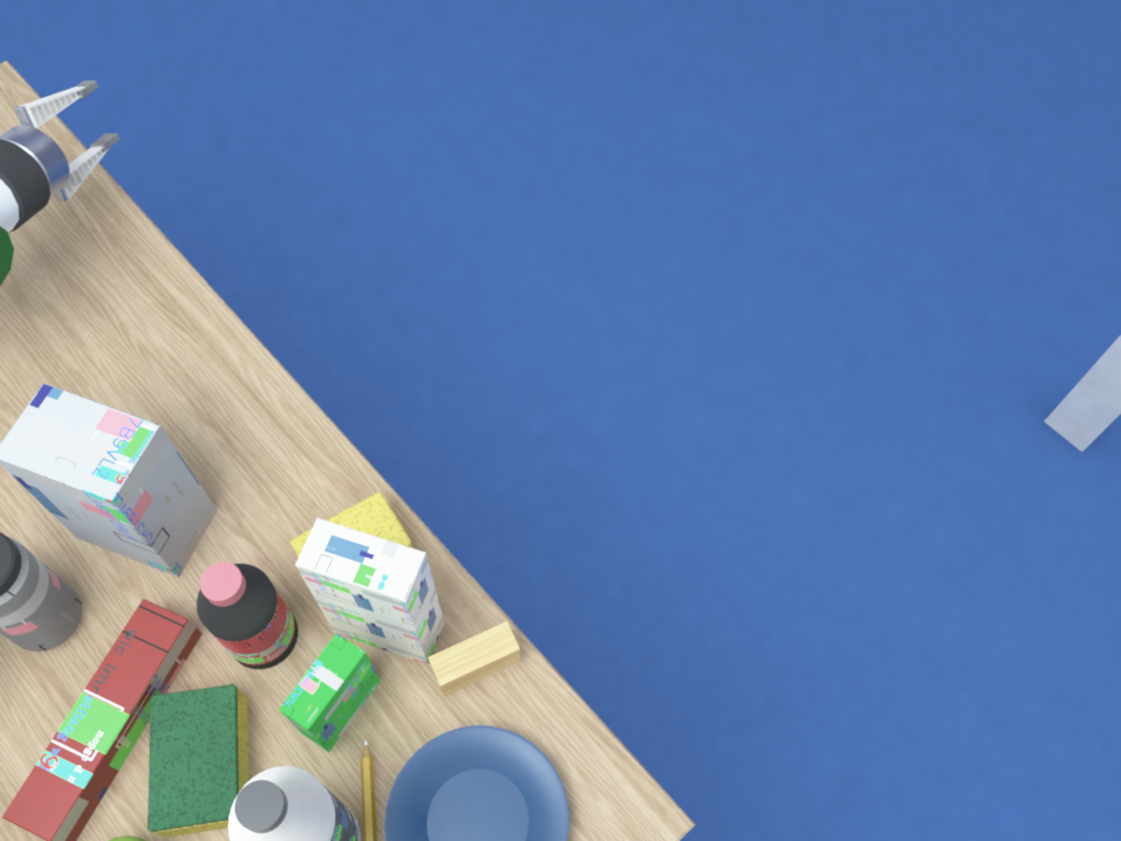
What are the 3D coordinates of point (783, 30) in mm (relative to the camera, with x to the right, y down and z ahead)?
(500, -876, 2400)

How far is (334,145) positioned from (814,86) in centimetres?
103.6

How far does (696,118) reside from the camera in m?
2.27

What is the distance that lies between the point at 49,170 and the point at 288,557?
40.5 centimetres

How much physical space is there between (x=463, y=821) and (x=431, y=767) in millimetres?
48

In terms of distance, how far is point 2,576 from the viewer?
788mm

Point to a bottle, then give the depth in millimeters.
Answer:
(290,809), 679 millimeters

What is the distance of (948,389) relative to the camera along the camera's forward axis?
1.97 m

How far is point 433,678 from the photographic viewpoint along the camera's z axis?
2.925ft

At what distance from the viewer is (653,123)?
2.26 m

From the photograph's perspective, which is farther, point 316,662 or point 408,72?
point 408,72

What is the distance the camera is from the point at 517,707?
2.892 feet

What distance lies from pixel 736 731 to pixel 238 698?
3.324ft

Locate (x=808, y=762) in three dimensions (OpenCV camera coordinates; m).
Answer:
(0.383, 0.529, 1.650)

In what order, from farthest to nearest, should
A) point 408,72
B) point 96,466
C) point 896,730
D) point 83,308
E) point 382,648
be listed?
point 408,72 > point 896,730 > point 83,308 > point 382,648 > point 96,466

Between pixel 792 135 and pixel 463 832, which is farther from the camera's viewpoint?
pixel 792 135

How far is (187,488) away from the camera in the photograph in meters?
0.89

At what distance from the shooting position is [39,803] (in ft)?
2.63
